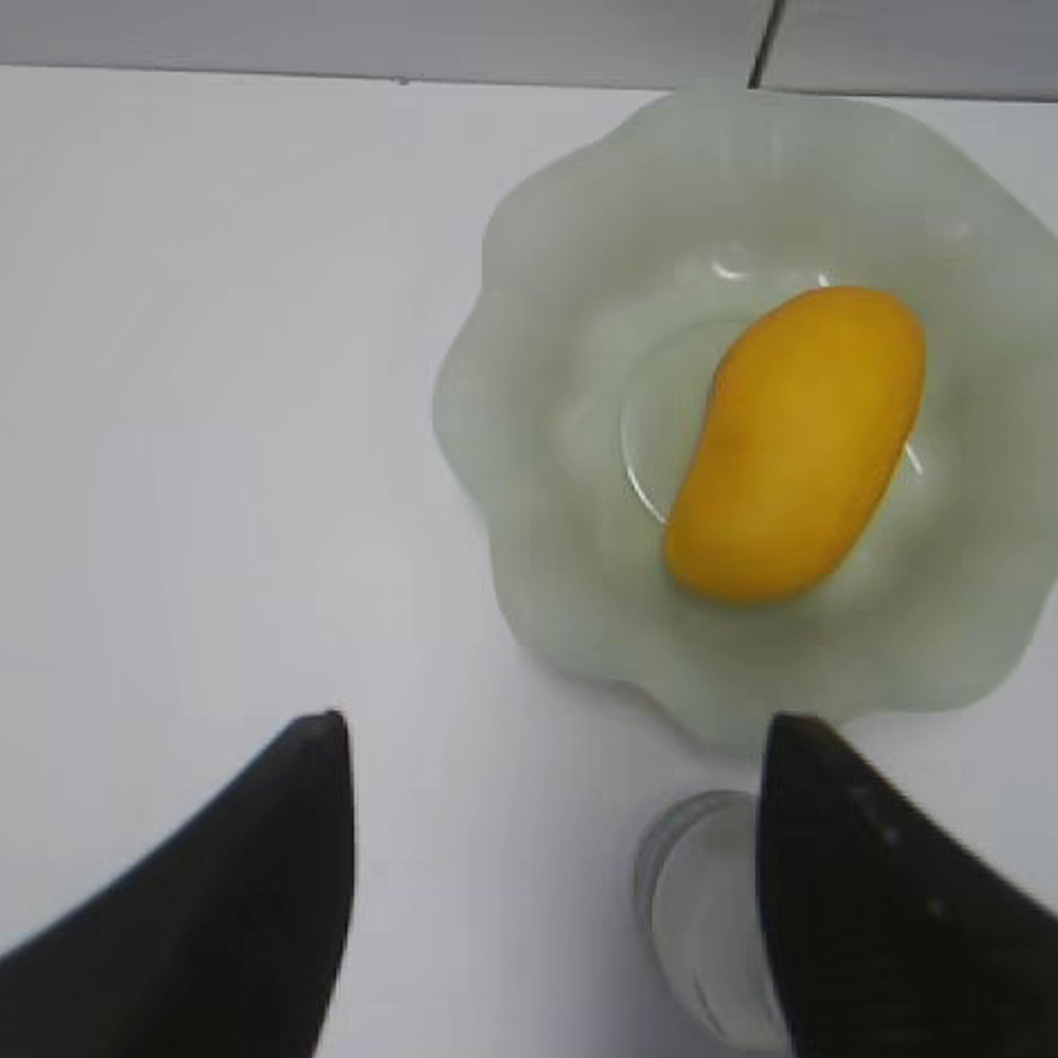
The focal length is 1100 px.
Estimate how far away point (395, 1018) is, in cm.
35.6
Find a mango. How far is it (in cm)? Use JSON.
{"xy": [812, 404], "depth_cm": 33.9}
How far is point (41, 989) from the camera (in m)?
0.07
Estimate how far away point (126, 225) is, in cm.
40.7
